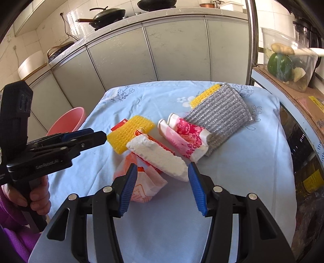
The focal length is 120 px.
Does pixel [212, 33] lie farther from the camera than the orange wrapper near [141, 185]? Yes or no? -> yes
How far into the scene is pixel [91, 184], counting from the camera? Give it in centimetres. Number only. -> 18.8
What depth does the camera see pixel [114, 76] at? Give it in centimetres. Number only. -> 75.9
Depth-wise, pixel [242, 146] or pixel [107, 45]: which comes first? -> pixel [242, 146]
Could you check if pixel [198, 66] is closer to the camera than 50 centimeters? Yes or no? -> no
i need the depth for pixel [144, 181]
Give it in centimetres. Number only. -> 13.6
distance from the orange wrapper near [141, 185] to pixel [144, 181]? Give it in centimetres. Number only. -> 0.6
